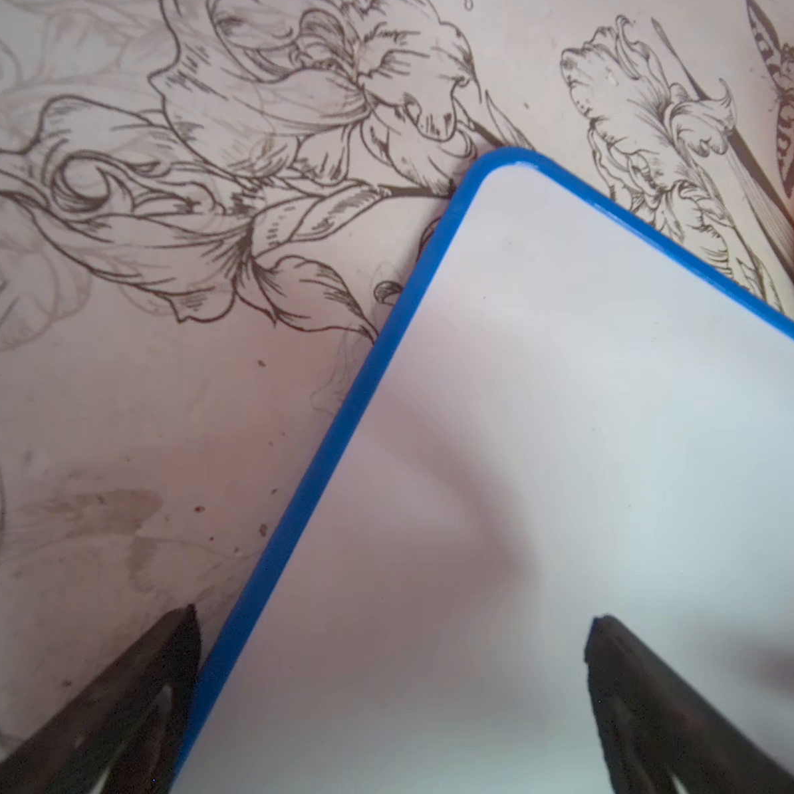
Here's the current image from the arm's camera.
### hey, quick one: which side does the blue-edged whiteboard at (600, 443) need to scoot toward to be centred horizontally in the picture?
left

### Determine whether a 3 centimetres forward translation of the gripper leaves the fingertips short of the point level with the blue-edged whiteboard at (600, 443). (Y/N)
Y

